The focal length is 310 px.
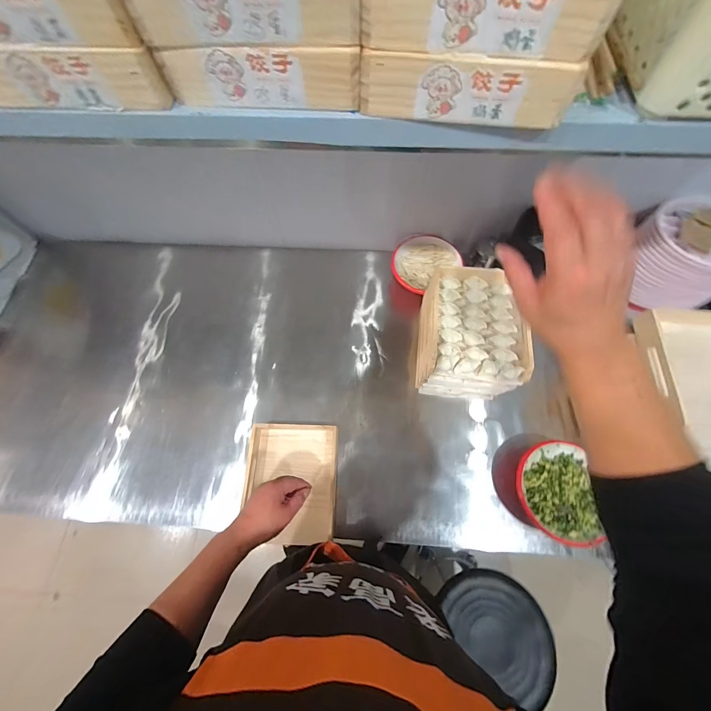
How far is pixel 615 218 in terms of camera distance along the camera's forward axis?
253 millimetres

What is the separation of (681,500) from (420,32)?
1.518 ft

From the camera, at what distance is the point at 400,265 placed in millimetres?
881

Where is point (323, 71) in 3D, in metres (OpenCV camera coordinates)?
(-0.030, -0.273, 0.298)

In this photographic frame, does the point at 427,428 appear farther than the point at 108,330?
No

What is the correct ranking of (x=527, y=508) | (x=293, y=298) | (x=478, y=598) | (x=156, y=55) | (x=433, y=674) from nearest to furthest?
(x=433, y=674), (x=156, y=55), (x=527, y=508), (x=478, y=598), (x=293, y=298)

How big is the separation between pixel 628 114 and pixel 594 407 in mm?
298

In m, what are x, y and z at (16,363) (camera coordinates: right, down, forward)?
(-0.983, 0.025, 0.901)

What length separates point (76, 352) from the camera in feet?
3.611

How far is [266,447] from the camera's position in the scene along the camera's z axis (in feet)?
2.466

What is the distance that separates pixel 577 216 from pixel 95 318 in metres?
1.474

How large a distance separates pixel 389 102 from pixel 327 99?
6.4 centimetres

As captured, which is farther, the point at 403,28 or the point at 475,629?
the point at 475,629

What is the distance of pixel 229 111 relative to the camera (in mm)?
340

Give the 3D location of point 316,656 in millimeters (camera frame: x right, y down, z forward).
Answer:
(-33, 258, 267)

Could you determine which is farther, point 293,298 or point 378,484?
point 293,298

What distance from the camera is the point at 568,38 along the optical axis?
0.840ft

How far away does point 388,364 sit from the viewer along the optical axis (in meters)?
0.812

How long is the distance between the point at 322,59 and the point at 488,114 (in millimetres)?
167

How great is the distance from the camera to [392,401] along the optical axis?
0.778 metres

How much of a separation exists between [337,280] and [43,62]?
3.031 feet

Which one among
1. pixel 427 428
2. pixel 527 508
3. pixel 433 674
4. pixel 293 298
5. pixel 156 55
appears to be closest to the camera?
pixel 433 674

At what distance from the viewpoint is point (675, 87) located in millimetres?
287
